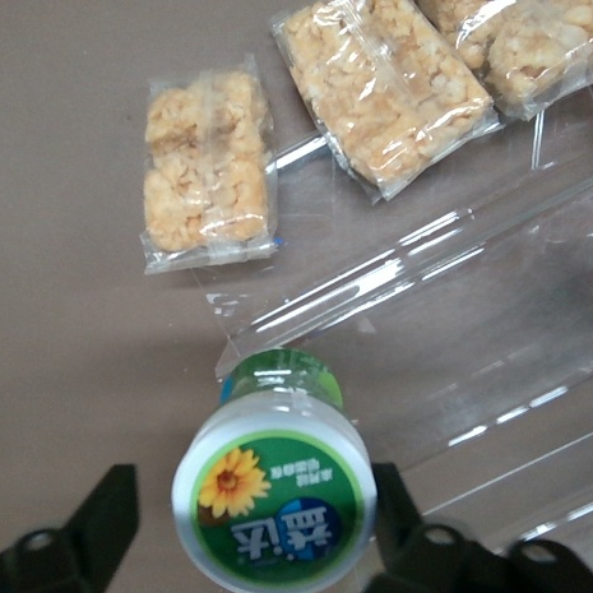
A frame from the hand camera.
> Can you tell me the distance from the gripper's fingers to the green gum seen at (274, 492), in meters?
0.023 metres.
